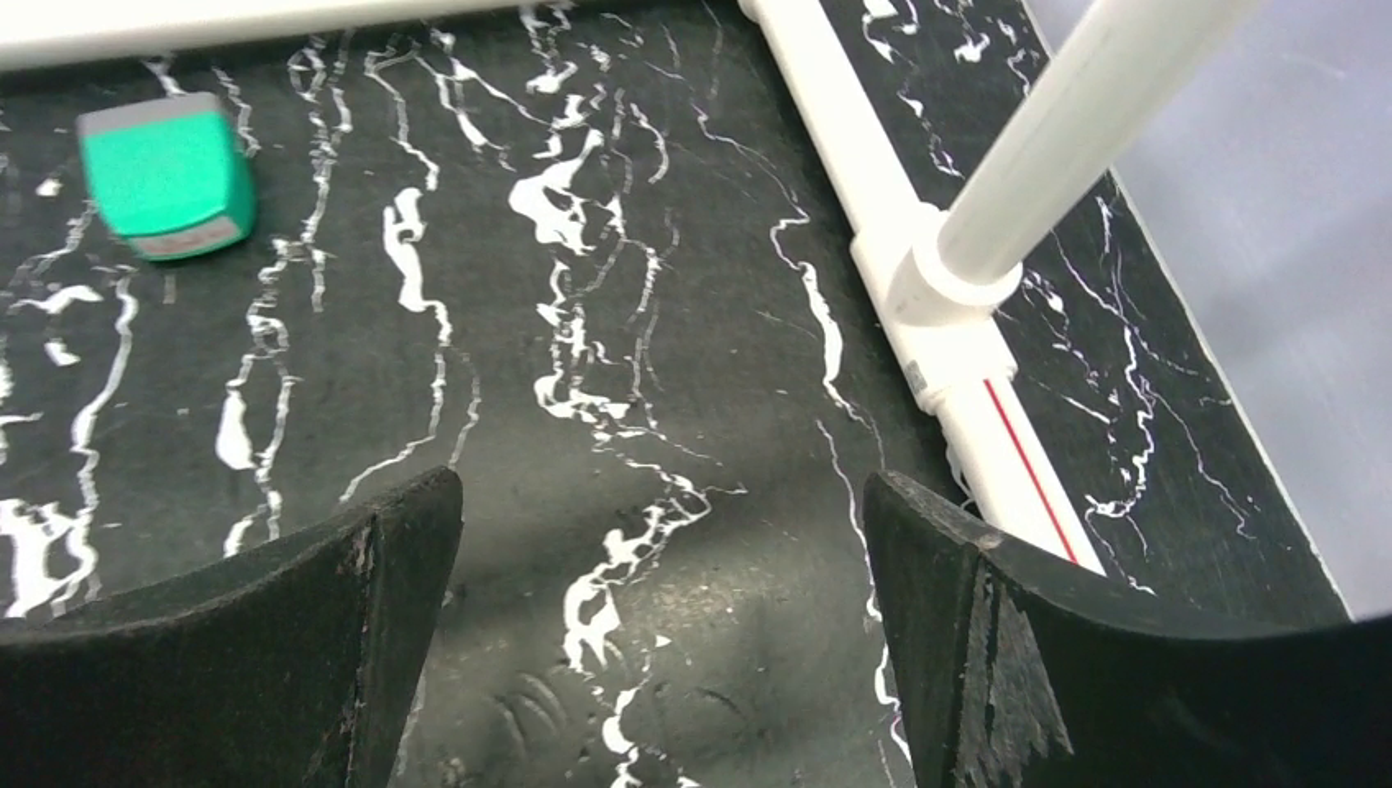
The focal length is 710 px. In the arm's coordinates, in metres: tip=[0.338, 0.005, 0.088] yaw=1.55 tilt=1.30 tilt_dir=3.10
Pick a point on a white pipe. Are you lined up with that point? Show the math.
White pipe: pixel (1138, 45)
Spot straight below the gripper: (649, 561)
Gap right in the picture ~ 0.091 m
Gap up in the picture ~ 0.075 m
Picture right, in the arm's axes = (cos(yaw), sin(yaw)) = (cos(1.55), sin(1.55)) = (0.021, 1.000)
Picture up, in the arm's axes = (-sin(yaw), cos(yaw)) = (-1.000, 0.021)
Move = gap right * picture right + gap up * picture up = 0.091 * (0.021, 1.000) + 0.075 * (-1.000, 0.021) = (-0.073, 0.093) m
Goal = tip + move = (0.338, 0.005) + (-0.073, 0.093) = (0.265, 0.098) m
Length of the move = sqrt((-0.073)**2 + 0.093**2) = 0.118 m
Lined up (within 0.02 m)? 0.118 >= 0.02, so no
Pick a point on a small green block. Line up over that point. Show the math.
Small green block: pixel (166, 164)
Spot straight below the gripper: (649, 561)
Gap right in the picture ~ -0.162 m
Gap up in the picture ~ 0.123 m
Picture right, in the arm's axes = (cos(yaw), sin(yaw)) = (cos(1.55), sin(1.55)) = (0.021, 1.000)
Picture up, in the arm's axes = (-sin(yaw), cos(yaw)) = (-1.000, 0.021)
Move = gap right * picture right + gap up * picture up = -0.162 * (0.021, 1.000) + 0.123 * (-1.000, 0.021) = (-0.126, -0.159) m
Goal = tip + move = (0.338, 0.005) + (-0.126, -0.159) = (0.212, -0.154) m
Length of the move = sqrt((-0.126)**2 + (-0.159)**2) = 0.203 m
Lined up before moving (within 0.02 m)? 0.203 >= 0.02, so no
